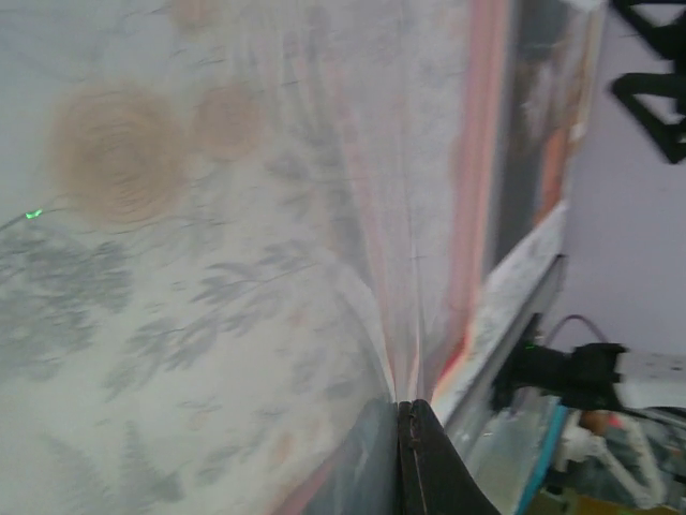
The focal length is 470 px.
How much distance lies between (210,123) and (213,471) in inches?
5.66

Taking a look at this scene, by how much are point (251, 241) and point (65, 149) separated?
7.6cm

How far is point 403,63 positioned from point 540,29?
27.8cm

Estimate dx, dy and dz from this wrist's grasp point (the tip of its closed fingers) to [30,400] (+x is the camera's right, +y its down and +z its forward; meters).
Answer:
(-0.098, 0.006, 0.043)

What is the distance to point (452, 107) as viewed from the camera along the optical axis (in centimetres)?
32.3

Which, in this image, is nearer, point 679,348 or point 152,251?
point 152,251

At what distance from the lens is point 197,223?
0.171 meters

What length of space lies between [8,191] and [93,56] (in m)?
0.042

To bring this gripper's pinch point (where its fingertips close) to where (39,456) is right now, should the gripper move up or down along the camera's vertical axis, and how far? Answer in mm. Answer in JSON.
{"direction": "down", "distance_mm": 24}

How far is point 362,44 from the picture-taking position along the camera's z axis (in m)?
0.224

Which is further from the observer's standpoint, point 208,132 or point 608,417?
point 608,417

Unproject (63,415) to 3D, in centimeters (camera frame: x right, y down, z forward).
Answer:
(-8.3, 4.7, 14.6)

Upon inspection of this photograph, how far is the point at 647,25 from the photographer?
308 mm

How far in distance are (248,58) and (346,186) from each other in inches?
3.33

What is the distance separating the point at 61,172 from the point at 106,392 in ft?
0.232

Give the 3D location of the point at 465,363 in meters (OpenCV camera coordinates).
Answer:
(0.131, 0.112, 0.482)

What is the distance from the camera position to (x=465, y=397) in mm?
508

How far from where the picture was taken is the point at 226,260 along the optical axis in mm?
185

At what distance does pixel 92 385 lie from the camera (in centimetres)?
15.2

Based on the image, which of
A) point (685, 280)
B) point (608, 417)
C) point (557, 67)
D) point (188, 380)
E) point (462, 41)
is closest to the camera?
point (188, 380)

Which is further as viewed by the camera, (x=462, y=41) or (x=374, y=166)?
(x=462, y=41)

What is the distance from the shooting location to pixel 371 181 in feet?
0.841

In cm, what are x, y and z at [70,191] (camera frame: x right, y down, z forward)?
(-7.4, -1.8, 13.4)

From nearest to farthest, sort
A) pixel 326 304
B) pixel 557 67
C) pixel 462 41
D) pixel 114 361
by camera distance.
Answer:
pixel 114 361 < pixel 326 304 < pixel 462 41 < pixel 557 67

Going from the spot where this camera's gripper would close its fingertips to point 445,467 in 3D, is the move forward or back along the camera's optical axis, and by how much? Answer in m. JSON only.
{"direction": "back", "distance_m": 0.033}

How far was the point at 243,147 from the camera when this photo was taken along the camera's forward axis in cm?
18.0

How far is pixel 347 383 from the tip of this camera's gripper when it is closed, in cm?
19.3
